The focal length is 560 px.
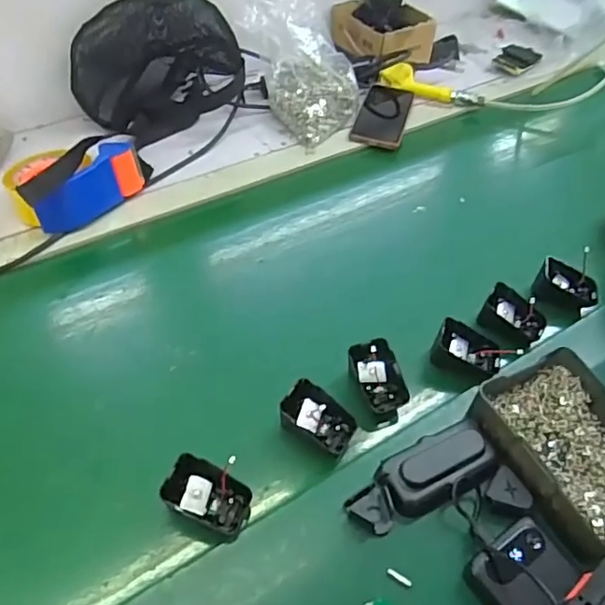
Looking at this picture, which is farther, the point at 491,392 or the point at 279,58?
the point at 279,58

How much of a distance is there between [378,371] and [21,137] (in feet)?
2.135

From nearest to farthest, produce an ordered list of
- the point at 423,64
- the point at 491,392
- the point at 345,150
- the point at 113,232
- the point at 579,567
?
the point at 579,567
the point at 491,392
the point at 113,232
the point at 345,150
the point at 423,64

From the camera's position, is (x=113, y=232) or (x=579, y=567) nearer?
(x=579, y=567)

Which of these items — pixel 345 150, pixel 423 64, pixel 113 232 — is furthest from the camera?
pixel 423 64

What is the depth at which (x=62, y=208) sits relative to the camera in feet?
2.183

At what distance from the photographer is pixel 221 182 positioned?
2.549ft

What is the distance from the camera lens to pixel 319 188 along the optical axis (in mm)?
772

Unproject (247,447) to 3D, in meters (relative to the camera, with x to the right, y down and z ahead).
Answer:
(-0.067, 0.178, 0.689)

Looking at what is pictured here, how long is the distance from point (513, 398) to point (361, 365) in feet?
0.487

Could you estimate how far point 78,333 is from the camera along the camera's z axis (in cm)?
66.4

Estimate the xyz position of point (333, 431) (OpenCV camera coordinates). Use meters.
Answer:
(0.029, 0.118, 0.515)

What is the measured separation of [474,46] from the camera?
3.639ft

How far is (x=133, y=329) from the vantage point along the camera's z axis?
0.682 m

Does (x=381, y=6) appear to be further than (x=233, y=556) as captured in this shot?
Yes

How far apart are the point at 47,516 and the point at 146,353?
0.208 meters

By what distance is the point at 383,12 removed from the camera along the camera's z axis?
1.012 m

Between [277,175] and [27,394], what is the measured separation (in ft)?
1.395

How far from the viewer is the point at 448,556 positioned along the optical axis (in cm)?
45.0

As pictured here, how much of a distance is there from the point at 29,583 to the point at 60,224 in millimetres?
401

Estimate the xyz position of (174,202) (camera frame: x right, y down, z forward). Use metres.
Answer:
(-0.171, -0.134, 0.748)

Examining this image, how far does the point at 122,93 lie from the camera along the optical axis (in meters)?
0.850

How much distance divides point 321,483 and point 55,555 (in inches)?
13.39
